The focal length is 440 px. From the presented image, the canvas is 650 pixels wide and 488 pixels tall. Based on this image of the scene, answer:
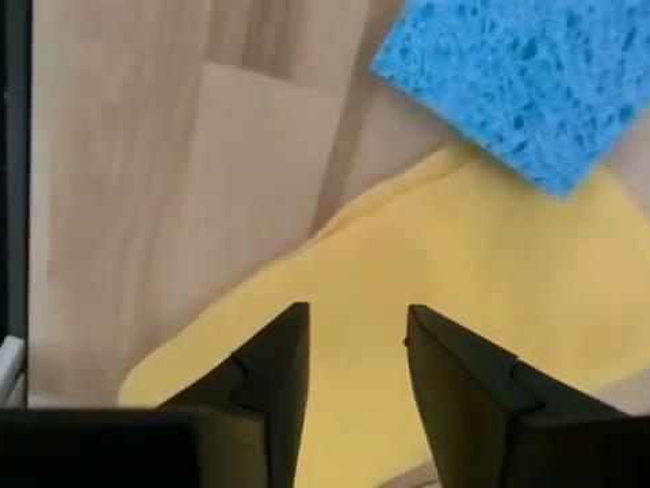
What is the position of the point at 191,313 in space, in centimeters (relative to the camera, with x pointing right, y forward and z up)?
(-4.9, 16.1, -2.6)

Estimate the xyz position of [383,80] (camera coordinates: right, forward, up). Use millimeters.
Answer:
(17, 126, 47)

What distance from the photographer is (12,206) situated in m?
0.153

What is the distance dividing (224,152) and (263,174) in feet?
0.046

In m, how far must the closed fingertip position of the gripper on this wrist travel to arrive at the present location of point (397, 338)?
0.048

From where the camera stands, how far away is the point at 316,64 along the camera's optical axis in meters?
0.126

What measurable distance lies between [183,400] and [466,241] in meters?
0.102

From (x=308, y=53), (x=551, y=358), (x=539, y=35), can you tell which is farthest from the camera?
(x=551, y=358)

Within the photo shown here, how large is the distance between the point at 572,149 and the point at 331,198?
0.221 feet

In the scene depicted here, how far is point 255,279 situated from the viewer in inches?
5.93

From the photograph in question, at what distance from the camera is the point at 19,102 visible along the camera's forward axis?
0.137 meters

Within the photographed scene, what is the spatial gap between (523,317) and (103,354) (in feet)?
0.514

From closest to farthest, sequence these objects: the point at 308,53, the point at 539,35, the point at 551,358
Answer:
the point at 539,35 < the point at 308,53 < the point at 551,358

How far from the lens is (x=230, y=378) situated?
0.067m

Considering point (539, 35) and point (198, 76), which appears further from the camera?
point (198, 76)

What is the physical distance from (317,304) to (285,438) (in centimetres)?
8.1

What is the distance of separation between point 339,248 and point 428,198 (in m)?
0.032

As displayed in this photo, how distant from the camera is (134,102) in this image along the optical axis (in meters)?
0.135

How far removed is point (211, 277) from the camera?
0.155 metres

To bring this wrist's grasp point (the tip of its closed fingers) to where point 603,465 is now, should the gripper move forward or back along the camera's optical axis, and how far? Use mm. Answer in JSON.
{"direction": "back", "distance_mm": 66}

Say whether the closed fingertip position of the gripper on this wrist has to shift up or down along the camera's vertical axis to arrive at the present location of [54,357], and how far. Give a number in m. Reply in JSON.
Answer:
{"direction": "down", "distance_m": 0.027}

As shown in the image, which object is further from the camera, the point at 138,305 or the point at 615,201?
the point at 138,305

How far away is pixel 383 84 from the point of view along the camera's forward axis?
0.414ft

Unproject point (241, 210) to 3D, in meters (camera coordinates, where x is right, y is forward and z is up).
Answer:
(-0.027, 0.145, 0.011)

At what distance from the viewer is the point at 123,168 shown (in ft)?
0.472

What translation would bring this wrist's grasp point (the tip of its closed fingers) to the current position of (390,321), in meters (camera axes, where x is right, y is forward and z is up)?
(0.013, 0.041, -0.008)
